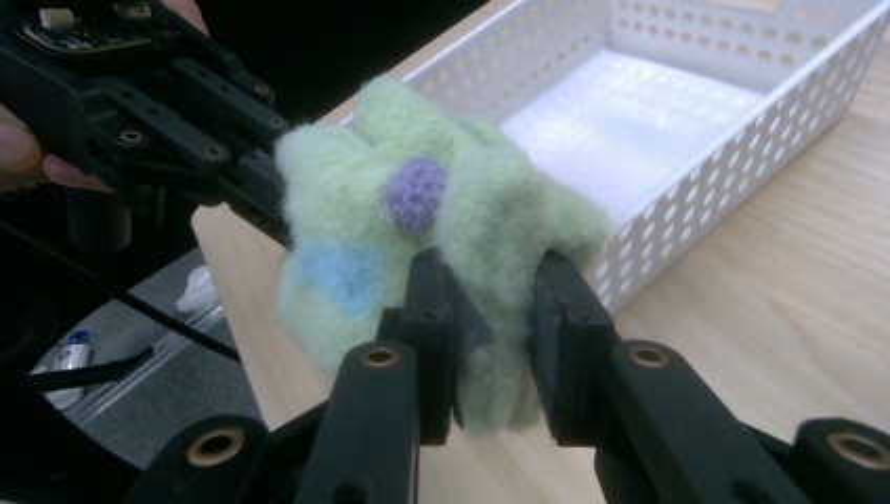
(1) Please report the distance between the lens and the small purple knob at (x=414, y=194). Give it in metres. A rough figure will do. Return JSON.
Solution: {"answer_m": 0.10}
